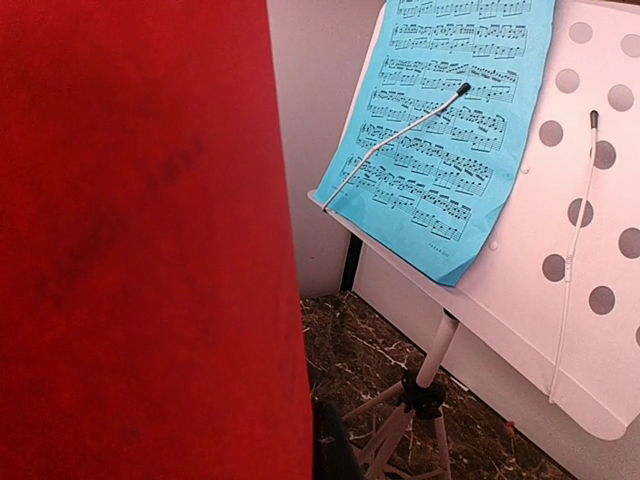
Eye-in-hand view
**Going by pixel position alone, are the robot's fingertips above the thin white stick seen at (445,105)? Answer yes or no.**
No.

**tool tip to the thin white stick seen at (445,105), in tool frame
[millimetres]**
116mm to the right, 78mm up and 231mm forward in the gripper frame.

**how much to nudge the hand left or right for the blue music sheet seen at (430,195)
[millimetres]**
Should be 101mm to the right.

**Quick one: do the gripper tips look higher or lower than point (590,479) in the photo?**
In the photo, the gripper tips appear higher than point (590,479).

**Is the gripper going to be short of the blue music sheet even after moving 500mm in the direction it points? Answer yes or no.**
No

